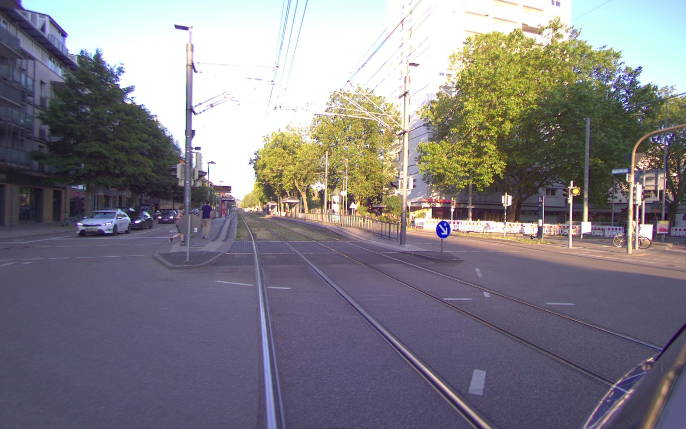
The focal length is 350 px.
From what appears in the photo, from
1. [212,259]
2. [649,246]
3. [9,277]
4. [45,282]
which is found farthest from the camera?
[649,246]

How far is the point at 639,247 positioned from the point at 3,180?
4184 centimetres

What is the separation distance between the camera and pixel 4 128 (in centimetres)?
2647

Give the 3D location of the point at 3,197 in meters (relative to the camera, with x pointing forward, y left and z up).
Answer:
(26.67, 25.20, 0.93)

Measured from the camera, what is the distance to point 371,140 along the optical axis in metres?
56.0

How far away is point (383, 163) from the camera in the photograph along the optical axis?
59250mm

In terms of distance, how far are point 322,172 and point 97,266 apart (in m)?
59.6

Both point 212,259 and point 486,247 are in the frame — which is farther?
point 486,247

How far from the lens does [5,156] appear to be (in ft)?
80.5

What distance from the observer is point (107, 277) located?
24.9ft

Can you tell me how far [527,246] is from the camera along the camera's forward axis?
699 inches

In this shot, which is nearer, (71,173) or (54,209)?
(71,173)

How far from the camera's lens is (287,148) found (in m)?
70.6

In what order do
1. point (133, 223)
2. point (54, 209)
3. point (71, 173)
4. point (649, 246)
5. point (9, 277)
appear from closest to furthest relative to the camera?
point (9, 277), point (649, 246), point (133, 223), point (71, 173), point (54, 209)

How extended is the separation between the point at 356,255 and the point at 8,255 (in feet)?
35.5

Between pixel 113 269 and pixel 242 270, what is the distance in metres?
3.16

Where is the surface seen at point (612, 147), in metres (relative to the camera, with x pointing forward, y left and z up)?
(29.93, -23.13, 5.09)

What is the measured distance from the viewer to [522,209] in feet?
162

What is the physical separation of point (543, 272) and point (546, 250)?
8094 mm

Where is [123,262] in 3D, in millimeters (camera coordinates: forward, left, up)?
(9854, 5981, -1383)

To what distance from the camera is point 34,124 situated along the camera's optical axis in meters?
30.4

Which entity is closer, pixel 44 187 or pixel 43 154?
pixel 43 154

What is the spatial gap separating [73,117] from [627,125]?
1904 inches
